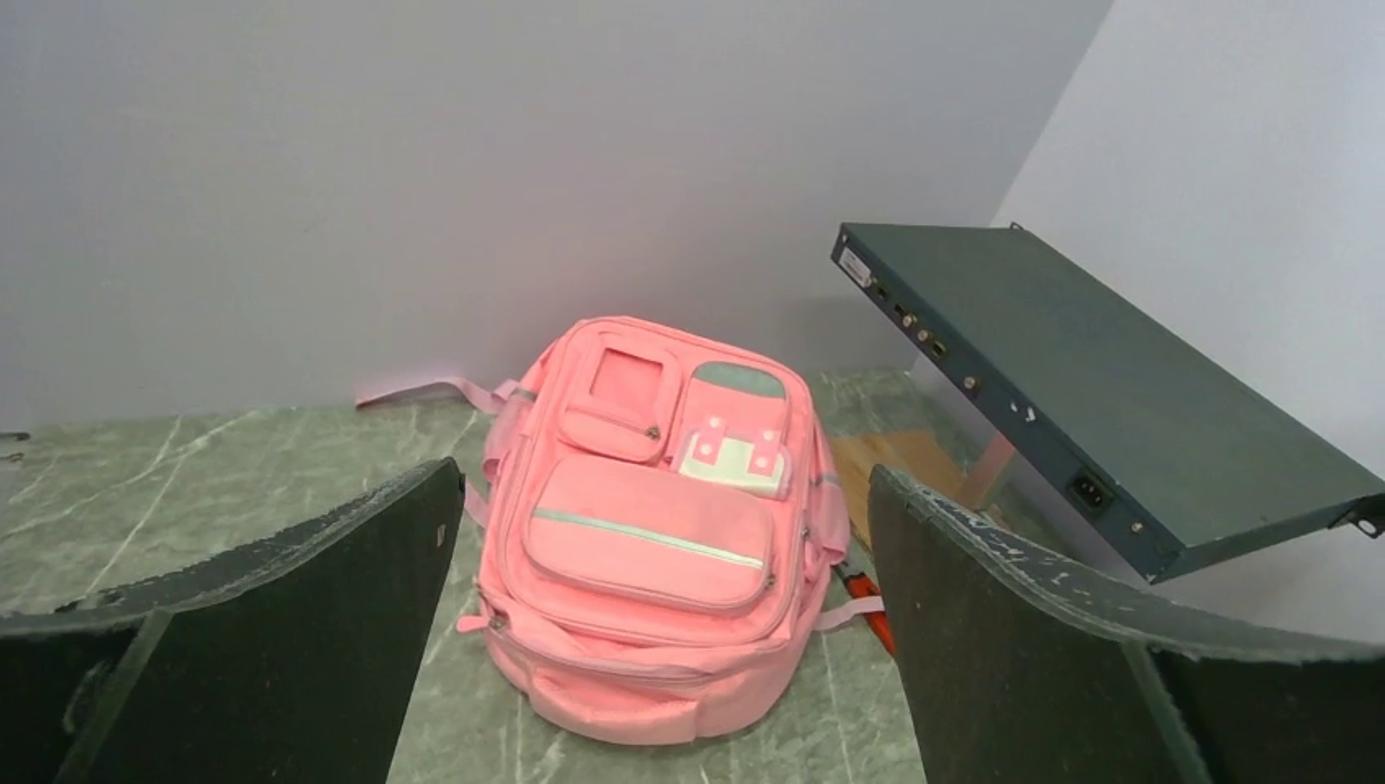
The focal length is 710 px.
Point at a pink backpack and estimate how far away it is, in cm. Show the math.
Position in the image: (665, 526)
Edges: (488, 509), (834, 562)
Span in the image = √((834 - 488)² + (562 - 509)²) = 350 px
Physical span ≈ 34.8 cm
Depth = focal length × physical span / span in the image = 710 × 34.8 / 350 = 70.6 cm
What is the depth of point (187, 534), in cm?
62.0
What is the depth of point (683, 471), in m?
0.712
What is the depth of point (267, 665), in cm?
8.2
